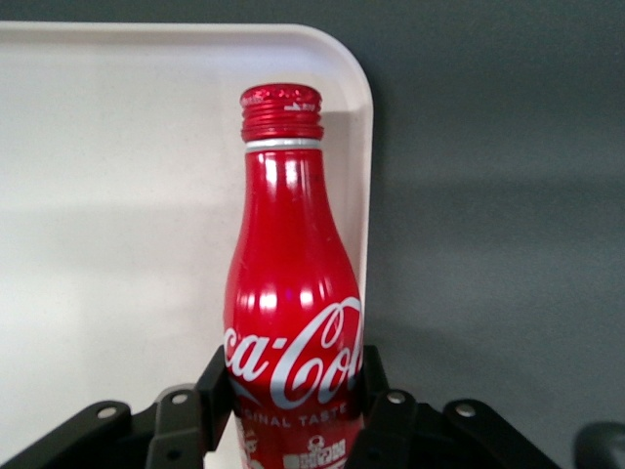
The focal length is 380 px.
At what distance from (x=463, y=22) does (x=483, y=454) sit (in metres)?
0.161

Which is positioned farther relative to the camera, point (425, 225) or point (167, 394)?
point (425, 225)

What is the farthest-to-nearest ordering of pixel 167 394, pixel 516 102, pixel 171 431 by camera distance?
pixel 516 102 > pixel 167 394 > pixel 171 431

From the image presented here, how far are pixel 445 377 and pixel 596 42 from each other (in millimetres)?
165

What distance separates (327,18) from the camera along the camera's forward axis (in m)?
0.161

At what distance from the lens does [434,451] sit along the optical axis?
9.5 cm

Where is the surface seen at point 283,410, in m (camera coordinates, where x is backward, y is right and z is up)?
(-0.118, -0.011, -0.055)

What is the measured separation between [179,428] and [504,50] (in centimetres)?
18.4

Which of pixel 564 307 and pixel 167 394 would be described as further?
pixel 564 307

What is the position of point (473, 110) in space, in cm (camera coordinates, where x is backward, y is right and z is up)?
(-16.5, 6.9, 5.5)

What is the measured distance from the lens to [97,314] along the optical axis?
186 mm

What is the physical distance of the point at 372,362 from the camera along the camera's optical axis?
0.131m

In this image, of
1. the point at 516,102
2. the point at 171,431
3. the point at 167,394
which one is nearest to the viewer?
the point at 171,431

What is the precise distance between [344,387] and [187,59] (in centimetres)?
14.9

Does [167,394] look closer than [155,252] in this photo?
Yes

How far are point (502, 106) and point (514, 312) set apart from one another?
0.096 meters

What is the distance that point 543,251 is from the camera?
0.174 metres

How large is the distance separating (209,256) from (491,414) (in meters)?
0.132

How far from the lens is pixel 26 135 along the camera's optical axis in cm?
17.2

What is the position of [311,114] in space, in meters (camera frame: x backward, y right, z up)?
(-0.121, -0.002, 0.039)

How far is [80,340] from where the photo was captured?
189 millimetres

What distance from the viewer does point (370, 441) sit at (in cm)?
8.0

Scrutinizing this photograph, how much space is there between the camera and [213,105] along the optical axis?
0.168 metres
